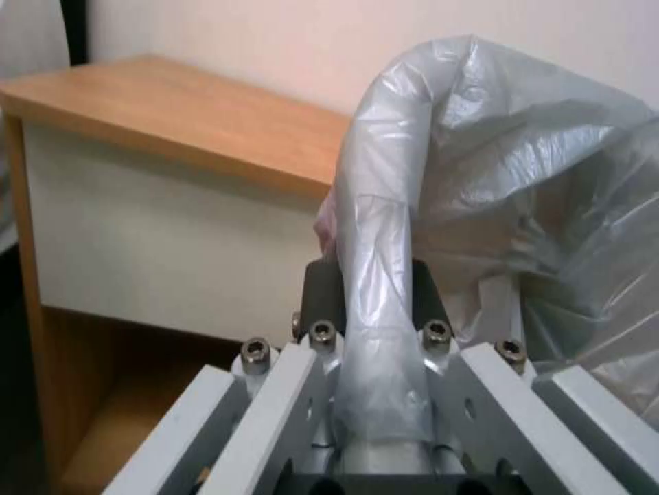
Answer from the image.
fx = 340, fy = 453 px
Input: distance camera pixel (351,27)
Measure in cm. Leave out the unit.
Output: 57.3
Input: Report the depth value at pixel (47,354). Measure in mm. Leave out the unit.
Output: 358
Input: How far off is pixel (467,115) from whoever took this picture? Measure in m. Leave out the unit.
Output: 0.116
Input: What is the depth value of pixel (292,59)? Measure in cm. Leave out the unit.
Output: 58.1
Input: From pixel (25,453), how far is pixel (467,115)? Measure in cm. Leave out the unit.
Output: 66.0
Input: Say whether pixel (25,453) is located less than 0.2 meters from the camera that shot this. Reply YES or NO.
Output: NO
